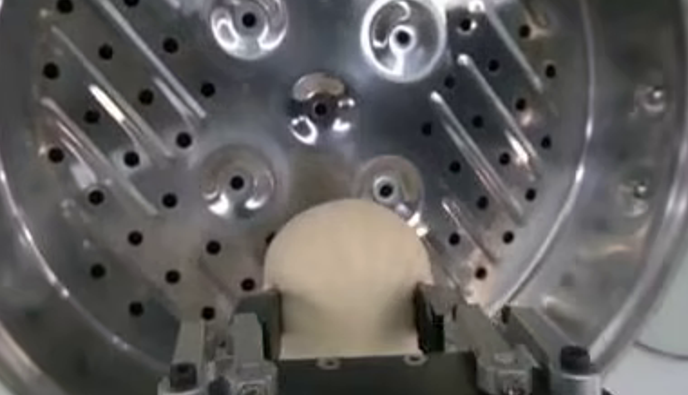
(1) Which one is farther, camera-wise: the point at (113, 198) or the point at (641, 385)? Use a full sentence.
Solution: Between the point at (113, 198) and the point at (641, 385), the one lying at greater depth is the point at (641, 385).
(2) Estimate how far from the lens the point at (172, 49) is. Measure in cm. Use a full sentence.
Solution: Relative to the camera, the point at (172, 49) sits at a depth of 25.6 cm.
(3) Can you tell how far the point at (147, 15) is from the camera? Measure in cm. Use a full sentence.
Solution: Relative to the camera, the point at (147, 15) sits at a depth of 24.9 cm.
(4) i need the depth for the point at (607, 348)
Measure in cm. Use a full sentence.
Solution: Looking through the camera, the point at (607, 348) is about 25.5 cm away.
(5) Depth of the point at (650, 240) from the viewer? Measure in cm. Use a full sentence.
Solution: The camera sees the point at (650, 240) at a depth of 26.2 cm.
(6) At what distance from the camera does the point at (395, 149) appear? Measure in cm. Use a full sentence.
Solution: The camera depth at the point at (395, 149) is 29.0 cm.
